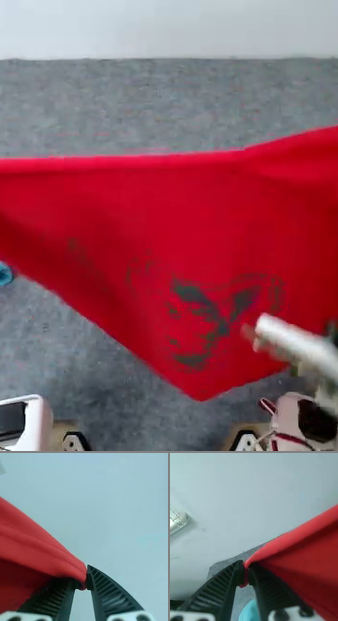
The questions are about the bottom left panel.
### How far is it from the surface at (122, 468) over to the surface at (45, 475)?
approx 9.6 inches

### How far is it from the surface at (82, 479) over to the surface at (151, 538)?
approx 11.8 inches

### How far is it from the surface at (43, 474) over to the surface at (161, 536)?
approx 17.0 inches

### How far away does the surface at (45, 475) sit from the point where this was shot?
Around 18.8 inches.

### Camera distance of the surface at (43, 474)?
Roughly 18.8 inches from the viewpoint.

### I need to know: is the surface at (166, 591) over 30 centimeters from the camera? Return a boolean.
True

